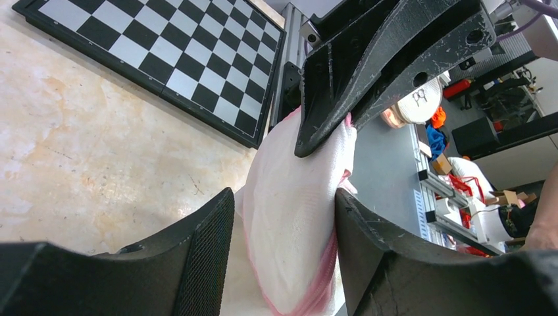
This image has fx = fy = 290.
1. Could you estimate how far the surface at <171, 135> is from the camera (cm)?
37.3 centimeters
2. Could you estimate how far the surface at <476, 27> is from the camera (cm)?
14.6 centimeters
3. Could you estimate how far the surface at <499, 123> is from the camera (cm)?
459.8 centimeters
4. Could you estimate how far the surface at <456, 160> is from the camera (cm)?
348.9 centimeters
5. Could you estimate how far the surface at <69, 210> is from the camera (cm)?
27.3 centimeters
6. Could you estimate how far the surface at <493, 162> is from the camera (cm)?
398.2 centimeters
